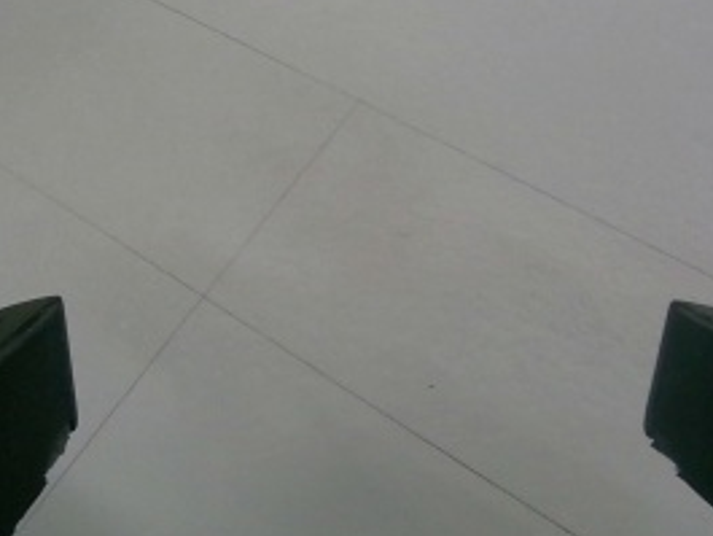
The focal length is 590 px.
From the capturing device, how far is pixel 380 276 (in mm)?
189

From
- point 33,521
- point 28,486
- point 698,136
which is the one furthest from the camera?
point 698,136

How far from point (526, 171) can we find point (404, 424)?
3.84 inches

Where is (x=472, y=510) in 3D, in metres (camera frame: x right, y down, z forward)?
(0.031, 0.066, 0.161)

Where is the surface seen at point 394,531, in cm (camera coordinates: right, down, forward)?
(1.0, 7.1, 15.7)

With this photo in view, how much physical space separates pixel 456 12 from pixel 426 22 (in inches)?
0.52

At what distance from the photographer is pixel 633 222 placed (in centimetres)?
20.2

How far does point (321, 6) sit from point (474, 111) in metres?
0.08

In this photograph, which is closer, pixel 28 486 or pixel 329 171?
pixel 28 486

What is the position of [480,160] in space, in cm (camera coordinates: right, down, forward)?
(4.2, -3.7, 20.9)

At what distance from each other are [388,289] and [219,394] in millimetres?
62

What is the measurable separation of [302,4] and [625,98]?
12.8cm

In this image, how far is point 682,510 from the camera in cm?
16.5

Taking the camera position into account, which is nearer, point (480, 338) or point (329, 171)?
point (480, 338)

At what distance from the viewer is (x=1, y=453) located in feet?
0.23

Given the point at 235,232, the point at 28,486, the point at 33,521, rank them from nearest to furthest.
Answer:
the point at 28,486
the point at 33,521
the point at 235,232

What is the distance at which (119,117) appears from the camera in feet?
0.69

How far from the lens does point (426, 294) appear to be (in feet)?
0.61

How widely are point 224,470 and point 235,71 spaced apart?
0.475 ft

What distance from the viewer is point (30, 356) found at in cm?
7.7

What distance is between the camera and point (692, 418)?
0.08 meters

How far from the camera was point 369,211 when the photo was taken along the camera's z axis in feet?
0.65
